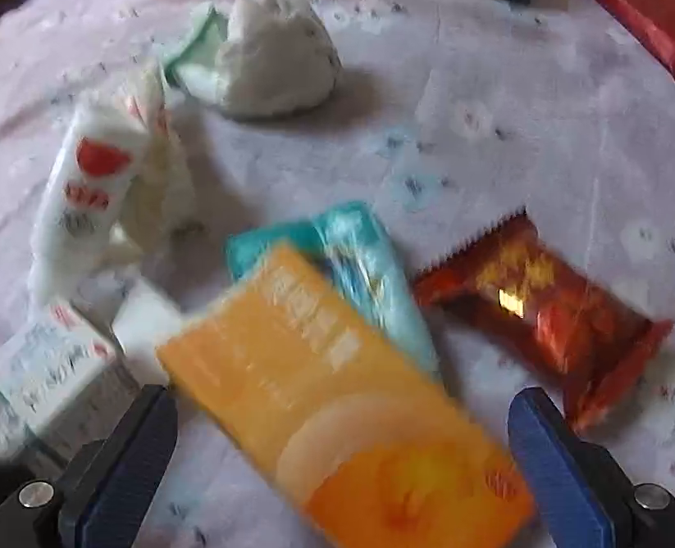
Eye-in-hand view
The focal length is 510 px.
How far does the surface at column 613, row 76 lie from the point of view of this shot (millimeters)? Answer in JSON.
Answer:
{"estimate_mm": 222}
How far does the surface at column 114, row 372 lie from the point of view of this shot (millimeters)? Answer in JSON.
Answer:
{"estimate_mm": 145}
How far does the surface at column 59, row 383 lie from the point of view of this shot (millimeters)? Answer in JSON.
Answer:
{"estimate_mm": 139}
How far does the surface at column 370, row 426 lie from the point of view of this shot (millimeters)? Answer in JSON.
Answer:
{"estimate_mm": 116}
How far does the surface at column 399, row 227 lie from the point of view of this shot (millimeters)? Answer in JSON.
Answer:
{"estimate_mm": 195}
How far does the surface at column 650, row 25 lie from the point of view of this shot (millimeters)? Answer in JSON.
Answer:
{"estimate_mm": 227}
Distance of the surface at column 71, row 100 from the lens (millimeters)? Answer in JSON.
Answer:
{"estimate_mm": 287}
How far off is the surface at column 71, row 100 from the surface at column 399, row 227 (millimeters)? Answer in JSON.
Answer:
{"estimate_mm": 240}
